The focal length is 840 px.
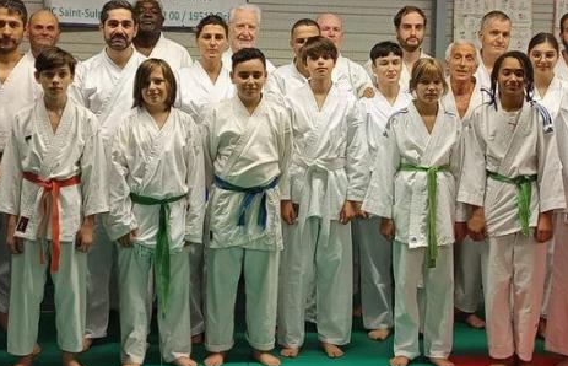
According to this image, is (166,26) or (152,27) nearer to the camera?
(152,27)

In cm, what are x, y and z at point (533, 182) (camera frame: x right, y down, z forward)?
(138, 0, 459)

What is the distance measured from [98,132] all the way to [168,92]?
1.42 feet

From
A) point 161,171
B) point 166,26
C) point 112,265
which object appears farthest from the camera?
point 166,26

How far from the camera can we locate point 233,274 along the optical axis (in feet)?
15.6

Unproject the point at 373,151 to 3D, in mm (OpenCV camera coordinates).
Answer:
(564, -197, 5241)

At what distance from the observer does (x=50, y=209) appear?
4.29m

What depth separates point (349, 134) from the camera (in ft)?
16.7

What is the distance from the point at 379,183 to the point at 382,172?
7 cm

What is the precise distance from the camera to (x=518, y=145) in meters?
4.54

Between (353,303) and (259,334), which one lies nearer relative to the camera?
(259,334)

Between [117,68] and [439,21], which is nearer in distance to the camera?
[117,68]

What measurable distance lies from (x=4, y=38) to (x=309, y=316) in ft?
8.51

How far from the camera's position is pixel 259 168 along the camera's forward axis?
4.62 meters

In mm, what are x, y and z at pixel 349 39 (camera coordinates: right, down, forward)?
(569, -1251, 7265)

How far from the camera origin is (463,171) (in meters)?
4.68

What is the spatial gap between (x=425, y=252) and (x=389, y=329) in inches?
39.6

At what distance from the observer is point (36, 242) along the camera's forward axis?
14.2 ft

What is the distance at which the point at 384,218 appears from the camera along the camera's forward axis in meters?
4.82

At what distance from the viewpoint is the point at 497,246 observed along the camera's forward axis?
15.1 feet

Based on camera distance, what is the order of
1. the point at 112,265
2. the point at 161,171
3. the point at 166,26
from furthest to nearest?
the point at 166,26 → the point at 112,265 → the point at 161,171

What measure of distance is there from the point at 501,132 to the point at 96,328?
105 inches

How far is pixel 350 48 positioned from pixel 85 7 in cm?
226
